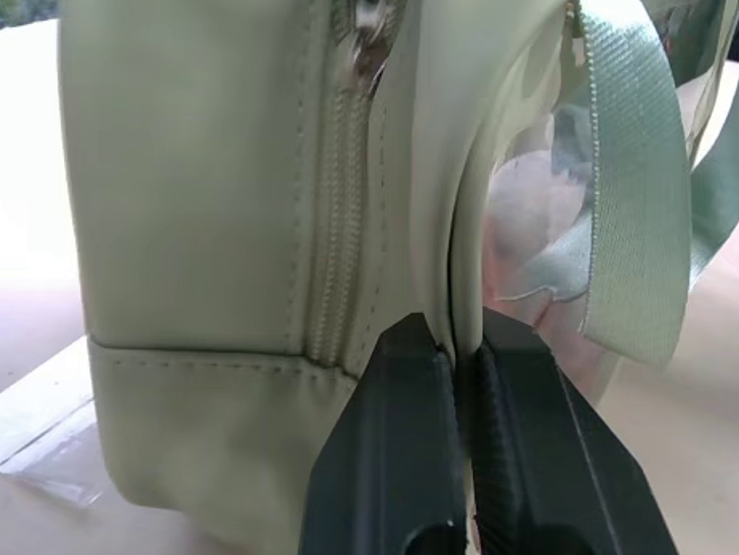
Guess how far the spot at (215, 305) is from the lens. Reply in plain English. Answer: Relative to the camera, the spot at (215, 305) sits at a depth of 0.120 m.
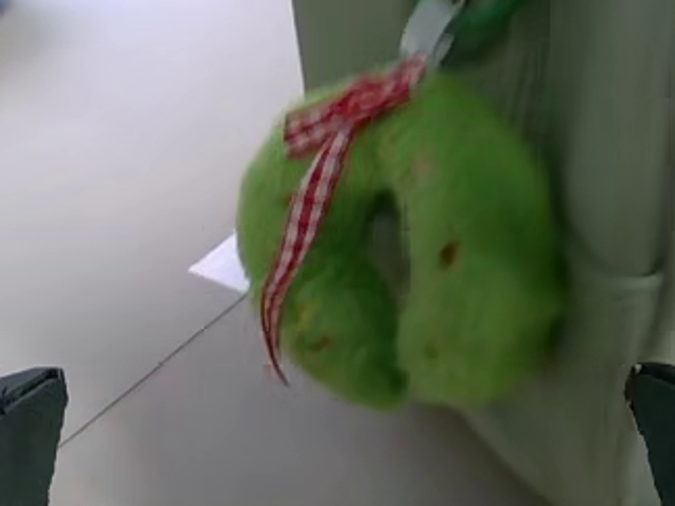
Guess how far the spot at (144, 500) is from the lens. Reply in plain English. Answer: Relative to the camera, the spot at (144, 500) sits at a depth of 0.187 m.
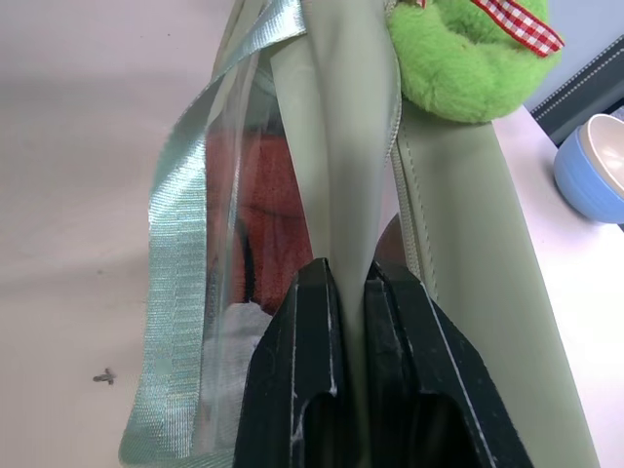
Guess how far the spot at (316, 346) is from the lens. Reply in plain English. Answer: Relative to the camera, the spot at (316, 346) sits at a depth of 0.063 m.
